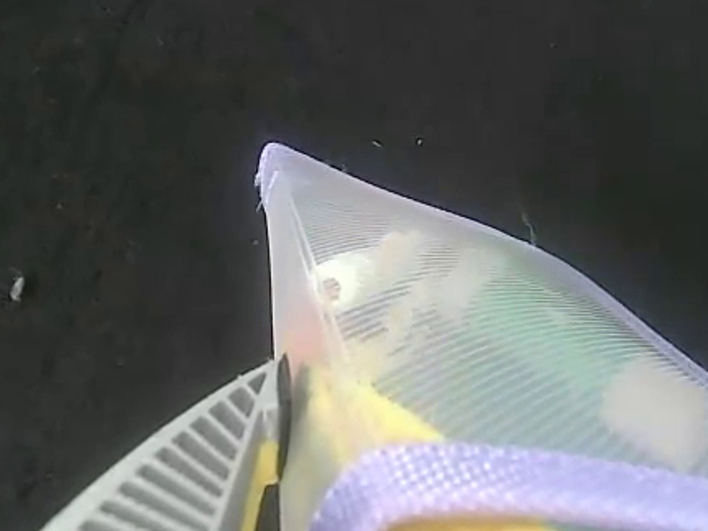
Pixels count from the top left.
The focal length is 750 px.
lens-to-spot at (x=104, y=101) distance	269 mm
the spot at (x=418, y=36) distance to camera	290 mm
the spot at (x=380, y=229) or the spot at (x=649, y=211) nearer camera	the spot at (x=380, y=229)
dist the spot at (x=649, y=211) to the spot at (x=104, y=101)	219 mm
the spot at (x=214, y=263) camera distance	275 mm
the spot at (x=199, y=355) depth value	272 mm
